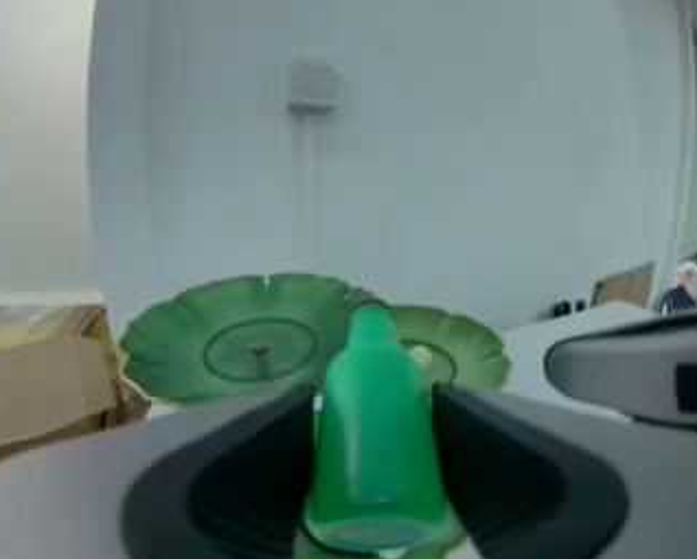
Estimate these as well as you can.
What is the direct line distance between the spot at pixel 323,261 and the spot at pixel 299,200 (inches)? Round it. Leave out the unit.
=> 5
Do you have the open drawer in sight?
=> no
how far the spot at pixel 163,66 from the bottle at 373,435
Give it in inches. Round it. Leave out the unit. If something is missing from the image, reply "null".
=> 23
